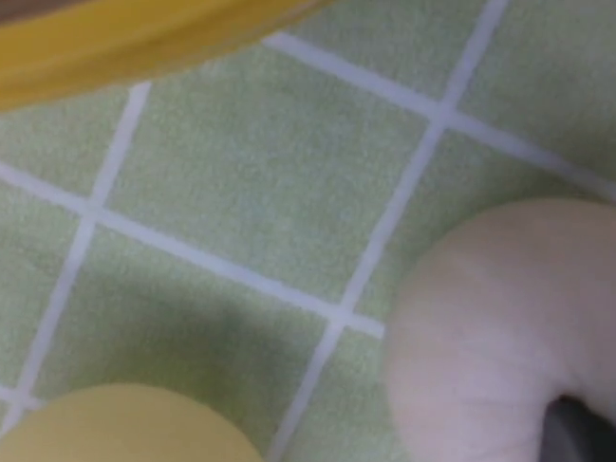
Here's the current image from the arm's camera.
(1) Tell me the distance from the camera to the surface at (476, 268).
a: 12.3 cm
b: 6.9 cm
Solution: a
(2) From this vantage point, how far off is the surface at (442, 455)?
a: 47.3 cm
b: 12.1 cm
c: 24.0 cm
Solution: b
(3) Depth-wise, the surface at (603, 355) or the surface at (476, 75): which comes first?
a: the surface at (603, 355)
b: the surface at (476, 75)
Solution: a
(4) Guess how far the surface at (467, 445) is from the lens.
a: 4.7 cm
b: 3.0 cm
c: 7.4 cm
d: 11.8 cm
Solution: d
